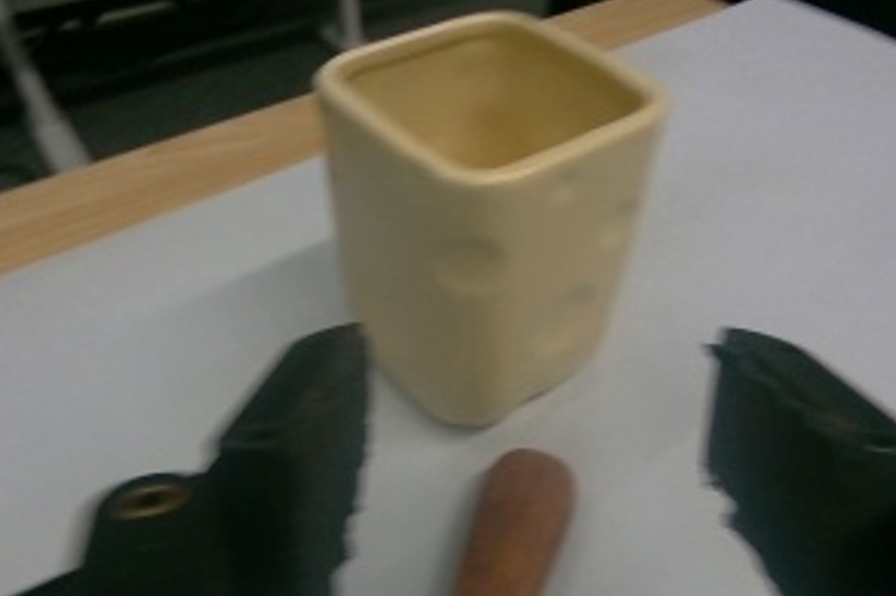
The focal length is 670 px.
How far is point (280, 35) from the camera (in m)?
1.792
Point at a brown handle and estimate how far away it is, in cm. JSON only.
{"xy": [526, 499], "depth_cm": 21.0}
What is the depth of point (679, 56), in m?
0.455
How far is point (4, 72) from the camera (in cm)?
157.0
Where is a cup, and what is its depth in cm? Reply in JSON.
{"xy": [495, 124], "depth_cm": 24.3}
